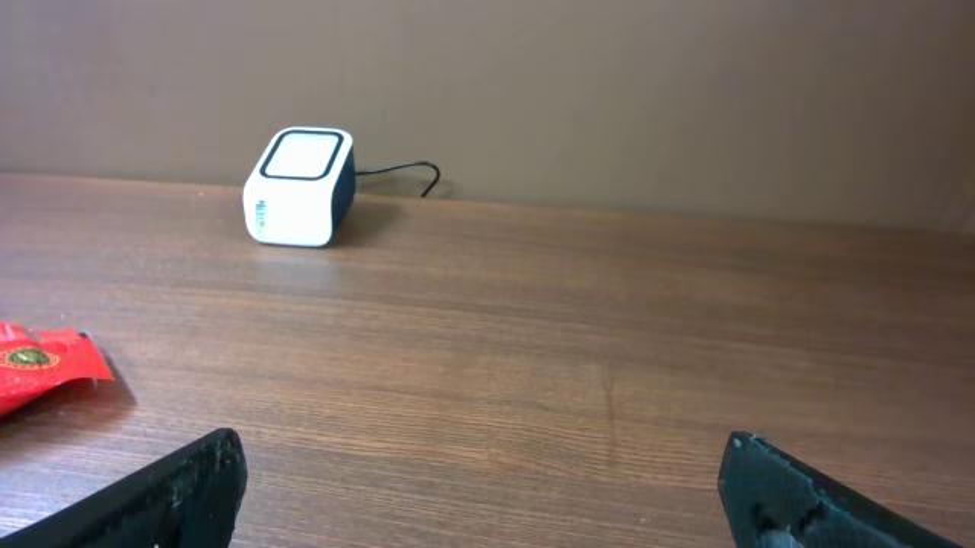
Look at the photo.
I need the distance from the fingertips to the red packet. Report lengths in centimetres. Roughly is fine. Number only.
34
